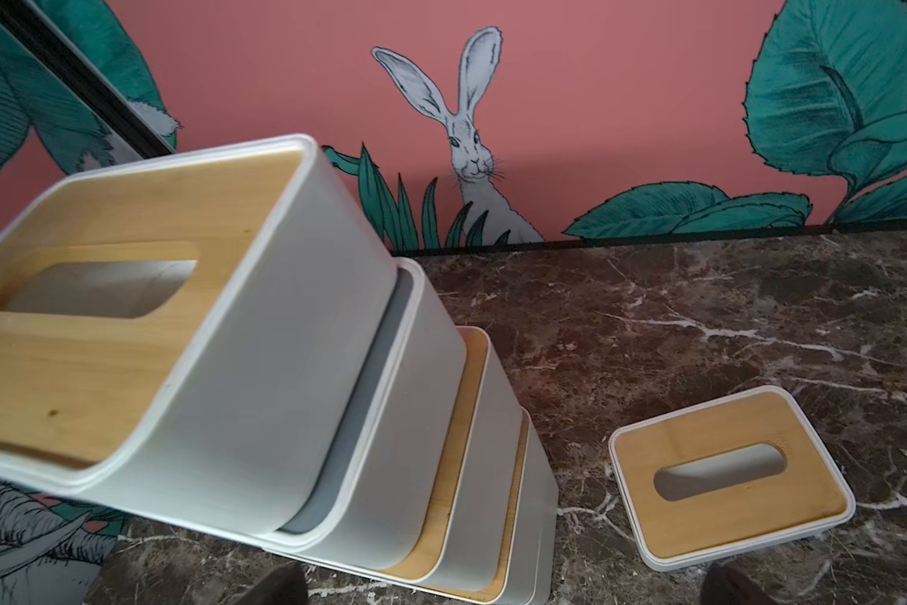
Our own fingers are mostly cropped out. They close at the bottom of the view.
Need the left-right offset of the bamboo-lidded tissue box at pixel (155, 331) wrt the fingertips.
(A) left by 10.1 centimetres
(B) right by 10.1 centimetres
A
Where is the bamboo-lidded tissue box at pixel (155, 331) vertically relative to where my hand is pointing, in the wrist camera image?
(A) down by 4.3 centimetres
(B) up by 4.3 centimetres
B
